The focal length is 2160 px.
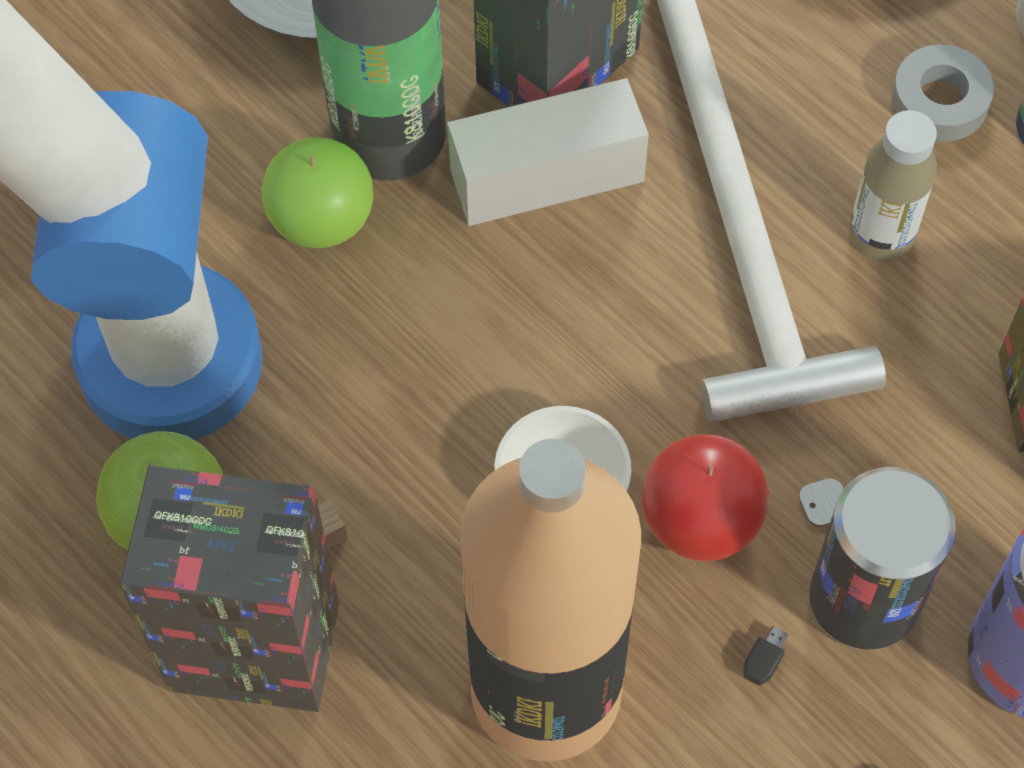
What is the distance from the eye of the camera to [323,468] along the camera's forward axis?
131.9 centimetres

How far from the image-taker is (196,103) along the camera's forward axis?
4.721 ft

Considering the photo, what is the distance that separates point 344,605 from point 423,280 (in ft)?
0.738

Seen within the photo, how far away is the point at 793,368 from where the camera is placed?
4.327 feet

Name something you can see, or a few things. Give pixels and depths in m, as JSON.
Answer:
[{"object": "bottle", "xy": [894, 188], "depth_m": 1.307}, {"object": "box", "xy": [233, 587], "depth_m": 1.100}]

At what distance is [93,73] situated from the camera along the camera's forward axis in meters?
1.450

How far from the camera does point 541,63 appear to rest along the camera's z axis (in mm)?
1357

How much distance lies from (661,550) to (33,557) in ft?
1.237

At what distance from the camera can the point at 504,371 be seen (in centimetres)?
134.8

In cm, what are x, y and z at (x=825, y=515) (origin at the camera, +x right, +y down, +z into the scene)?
(18.9, 7.9, 130.0)

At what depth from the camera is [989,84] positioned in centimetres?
141.9

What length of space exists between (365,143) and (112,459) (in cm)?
26.8

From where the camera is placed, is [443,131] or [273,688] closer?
[273,688]

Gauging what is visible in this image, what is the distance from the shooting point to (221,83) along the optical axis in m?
1.446

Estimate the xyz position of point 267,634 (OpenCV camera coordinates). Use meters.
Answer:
(-0.129, 0.132, 1.138)

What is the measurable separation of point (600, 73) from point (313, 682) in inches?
18.31

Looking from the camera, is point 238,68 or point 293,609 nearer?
point 293,609

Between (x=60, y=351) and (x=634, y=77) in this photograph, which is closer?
(x=60, y=351)
